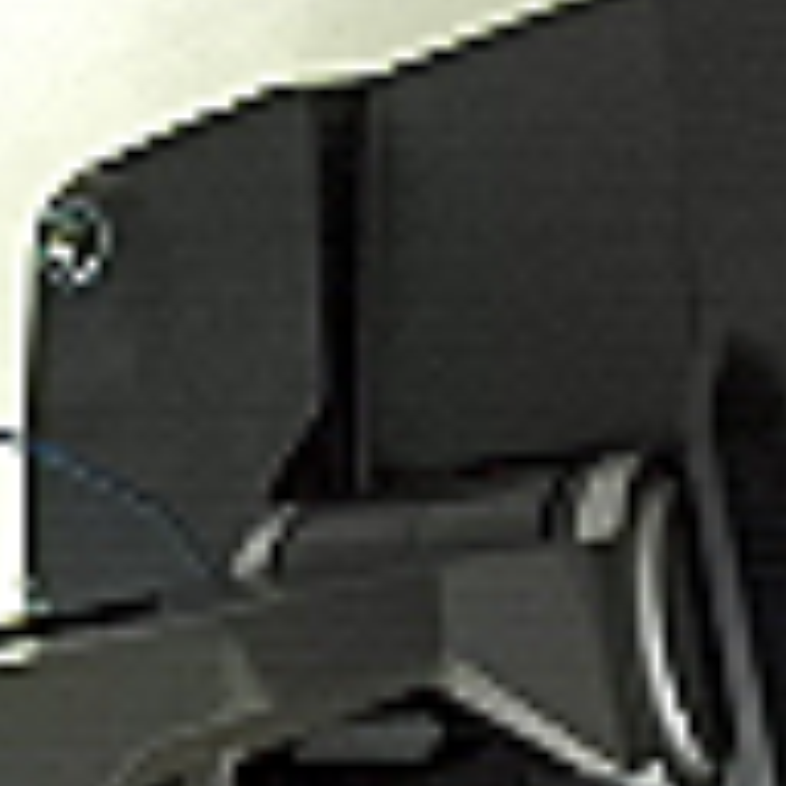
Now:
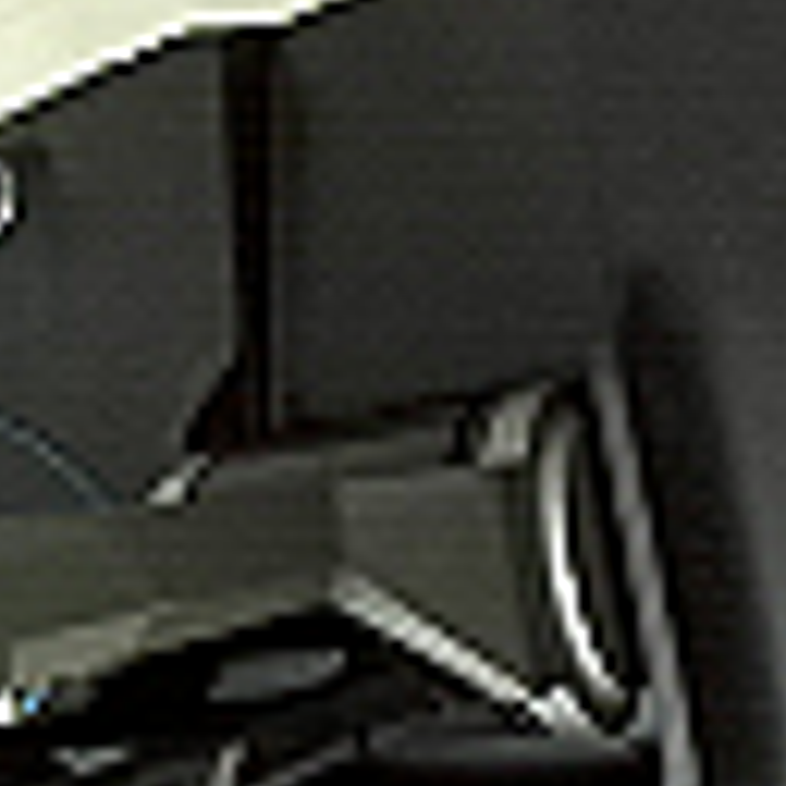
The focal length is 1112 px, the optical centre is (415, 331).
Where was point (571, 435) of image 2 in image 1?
[665, 503]
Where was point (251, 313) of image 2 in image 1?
[339, 367]
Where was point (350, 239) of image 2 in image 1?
[438, 296]
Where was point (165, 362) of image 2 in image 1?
[254, 413]
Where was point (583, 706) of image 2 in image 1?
[670, 778]
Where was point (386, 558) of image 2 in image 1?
[488, 642]
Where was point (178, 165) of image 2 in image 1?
[270, 219]
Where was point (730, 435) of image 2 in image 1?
out of view
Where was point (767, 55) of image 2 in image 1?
out of view
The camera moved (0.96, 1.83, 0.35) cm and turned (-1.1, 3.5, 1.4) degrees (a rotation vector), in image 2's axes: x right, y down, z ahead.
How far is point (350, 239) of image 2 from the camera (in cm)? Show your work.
Same point in image 1: (438, 296)
Lens distortion: small
Without the rotation = (438, 296) rotated by (1.1, -3.5, -1.4) degrees = (369, 275)
Shift in y = 275 - 239 = 36 px
Pixels from centre = 275 - 331 = -56 px
Depth = (focal length × move down - pixels from centre × move ahead) / shift = (1112 × 1.83 - (-56) × 0.35) / 36 = (2034.96 - (-19.6)) / 36 = 2054.56 / 36 = 57.1 cm
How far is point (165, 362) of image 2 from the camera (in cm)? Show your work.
Same point in image 1: (254, 413)
Lens distortion: small
Without the rotation = (254, 413) rotated by (1.1, -3.5, -1.4) degrees = (186, 397)
Shift in y = 397 - 362 = 35 px
Pixels from centre = 397 - 331 = 66 px
Depth = (focal length × move down - pixels from centre × move ahead) / shift = (1112 × 1.83 - 66 × 0.35) / 35 = (2034.96 - 23.1) / 35 = 2011.86 / 35 = 57.5 cm
